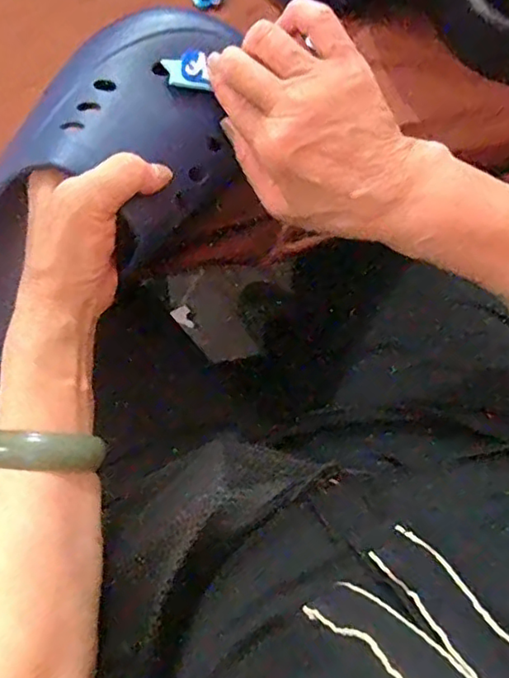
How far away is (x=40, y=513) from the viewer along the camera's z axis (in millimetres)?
288

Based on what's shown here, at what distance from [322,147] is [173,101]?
0.10 metres

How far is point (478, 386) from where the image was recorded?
0.42m

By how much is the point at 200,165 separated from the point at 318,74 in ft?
0.28

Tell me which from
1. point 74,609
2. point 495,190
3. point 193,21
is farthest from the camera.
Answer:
point 193,21

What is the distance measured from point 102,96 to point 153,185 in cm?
6.2

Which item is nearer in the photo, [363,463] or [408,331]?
[363,463]

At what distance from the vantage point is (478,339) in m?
0.44

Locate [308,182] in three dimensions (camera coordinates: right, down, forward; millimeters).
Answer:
(27, -80, 307)

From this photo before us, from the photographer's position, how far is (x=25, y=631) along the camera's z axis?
0.26 m

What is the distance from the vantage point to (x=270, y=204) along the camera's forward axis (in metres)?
0.34

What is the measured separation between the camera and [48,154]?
0.31 m

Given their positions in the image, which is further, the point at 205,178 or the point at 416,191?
the point at 205,178

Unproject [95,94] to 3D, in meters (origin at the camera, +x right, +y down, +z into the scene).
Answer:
(-0.087, -0.133, 0.327)

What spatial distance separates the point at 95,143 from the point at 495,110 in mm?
305

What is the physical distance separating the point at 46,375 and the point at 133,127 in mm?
145

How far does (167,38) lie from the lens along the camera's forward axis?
13.62 inches

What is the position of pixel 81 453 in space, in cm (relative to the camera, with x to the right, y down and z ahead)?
(-9.5, 6.3, 31.5)

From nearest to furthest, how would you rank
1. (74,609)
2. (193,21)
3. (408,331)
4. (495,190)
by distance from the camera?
(74,609)
(495,190)
(193,21)
(408,331)

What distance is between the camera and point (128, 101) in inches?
13.09

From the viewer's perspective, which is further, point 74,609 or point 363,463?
point 363,463

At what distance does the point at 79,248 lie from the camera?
29.6 centimetres

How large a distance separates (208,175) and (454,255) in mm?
148
